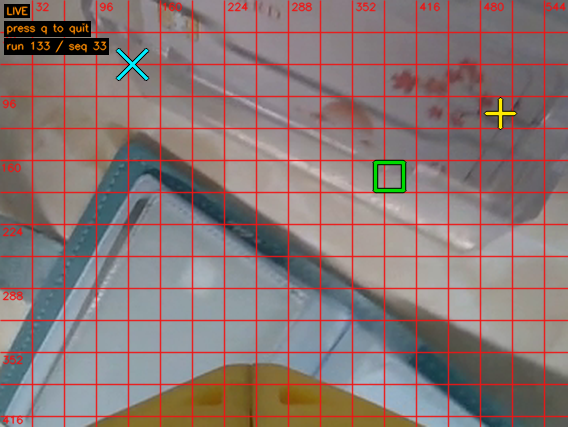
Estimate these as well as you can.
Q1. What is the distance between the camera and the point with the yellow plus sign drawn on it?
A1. 4.8 in

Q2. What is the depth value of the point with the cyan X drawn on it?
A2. 7.0 in

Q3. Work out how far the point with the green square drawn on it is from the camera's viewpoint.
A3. 6.5 in

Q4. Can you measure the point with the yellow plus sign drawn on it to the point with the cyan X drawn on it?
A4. 4.2 in

